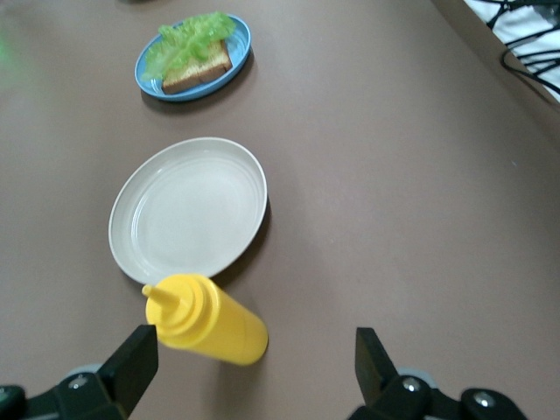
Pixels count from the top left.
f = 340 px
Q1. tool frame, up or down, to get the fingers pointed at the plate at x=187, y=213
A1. It's up in the gripper's frame.

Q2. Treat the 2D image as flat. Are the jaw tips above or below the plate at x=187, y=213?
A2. The jaw tips appear below the plate at x=187, y=213 in the 2D image.

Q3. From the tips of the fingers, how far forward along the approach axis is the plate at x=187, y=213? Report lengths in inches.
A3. About 10.1in, forward only.

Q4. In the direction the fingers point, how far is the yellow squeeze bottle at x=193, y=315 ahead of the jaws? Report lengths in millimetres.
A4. Around 36mm forward.

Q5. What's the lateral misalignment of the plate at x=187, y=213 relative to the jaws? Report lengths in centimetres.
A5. From here, 10.2cm left.

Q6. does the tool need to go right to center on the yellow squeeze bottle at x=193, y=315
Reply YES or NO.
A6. NO

